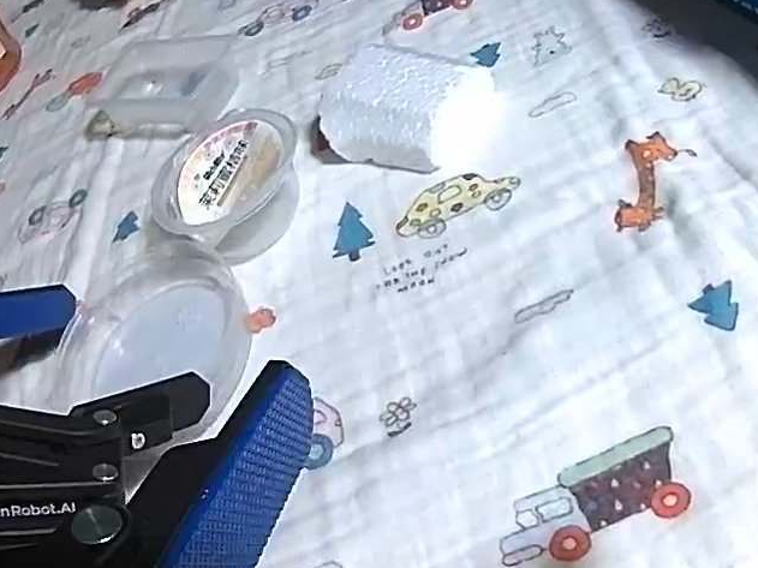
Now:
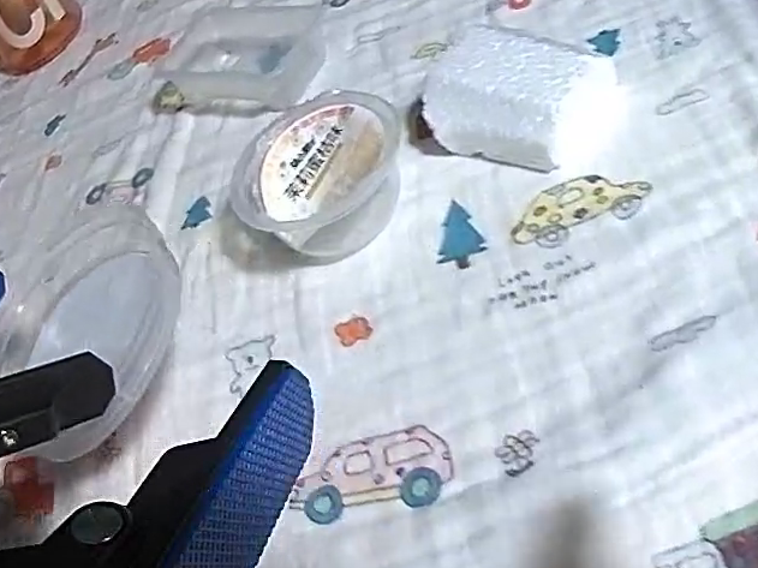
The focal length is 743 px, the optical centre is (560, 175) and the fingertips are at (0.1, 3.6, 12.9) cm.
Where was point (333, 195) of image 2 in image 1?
[240, 202]
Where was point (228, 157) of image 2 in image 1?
[152, 175]
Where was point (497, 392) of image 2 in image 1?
[381, 365]
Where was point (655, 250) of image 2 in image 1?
[521, 236]
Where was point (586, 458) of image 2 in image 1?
[455, 417]
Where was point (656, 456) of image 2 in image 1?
[516, 414]
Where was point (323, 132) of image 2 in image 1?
[231, 146]
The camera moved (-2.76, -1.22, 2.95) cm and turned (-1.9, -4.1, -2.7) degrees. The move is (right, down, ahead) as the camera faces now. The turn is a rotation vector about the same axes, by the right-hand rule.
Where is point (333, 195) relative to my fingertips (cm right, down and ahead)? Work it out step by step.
Match in image 1: (240, 202)
Lens distortion: too large to triangulate
Depth ≈ 26.7 cm
Right of the camera ≈ -8.4 cm
Down from the camera ≈ 0.8 cm
From the fingertips = (right, down, depth) - fingertips = (-8.4, 0.8, 26.7) - (0.1, 3.6, 12.9) = (-8.5, -2.8, 13.8) cm
Between the fingers? no
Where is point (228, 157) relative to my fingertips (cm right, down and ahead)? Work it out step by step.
Match in image 1: (152, 175)
Lens distortion: significant, but it mostly cancels in the depth
Without the rotation = (152, 175) rotated by (1.9, 4.1, 2.7) degrees = (219, 133)
Disparity in y = 133 - 157 = -24 px
Pixels from centre = 133 - 175 = -42 px
Depth = (focal length * move down - pixels from centre * move ahead) / disparity = (743 * (-1.22) - (-42) * 2.95) / (-24) = (-906.46 - (-123.9)) / (-24) = -782.56 / (-24) = 32.6 cm
Right of the camera ≈ -15.6 cm
Down from the camera ≈ -0.8 cm
From the fingertips = (right, down, depth) - fingertips = (-15.6, -0.8, 32.6) - (0.1, 3.6, 12.9) = (-15.7, -4.4, 19.7) cm
Between the fingers? no
